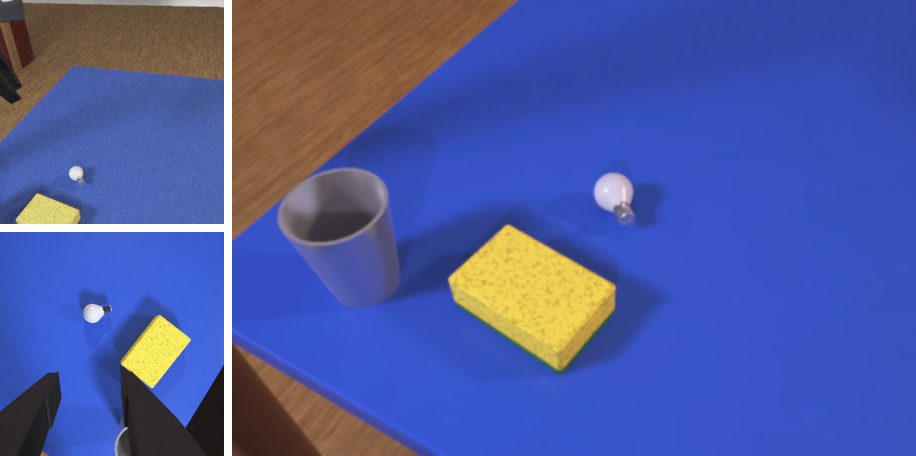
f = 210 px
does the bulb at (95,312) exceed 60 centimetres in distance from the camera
No
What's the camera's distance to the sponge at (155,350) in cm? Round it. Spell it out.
Thirty-four centimetres
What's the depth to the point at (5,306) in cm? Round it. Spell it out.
Thirty-six centimetres
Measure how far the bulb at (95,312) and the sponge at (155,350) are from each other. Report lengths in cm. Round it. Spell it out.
Eleven centimetres
